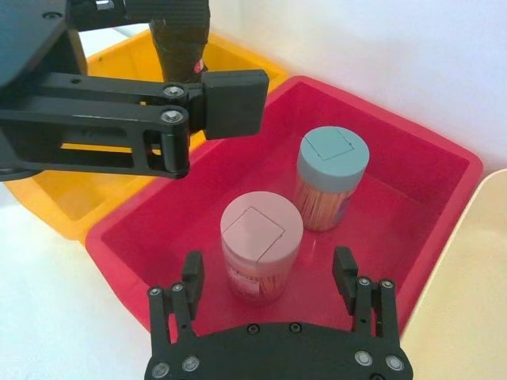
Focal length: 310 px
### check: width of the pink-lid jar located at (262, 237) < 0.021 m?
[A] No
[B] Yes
[A]

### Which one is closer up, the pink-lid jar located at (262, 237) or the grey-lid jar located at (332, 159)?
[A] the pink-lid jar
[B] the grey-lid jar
[A]

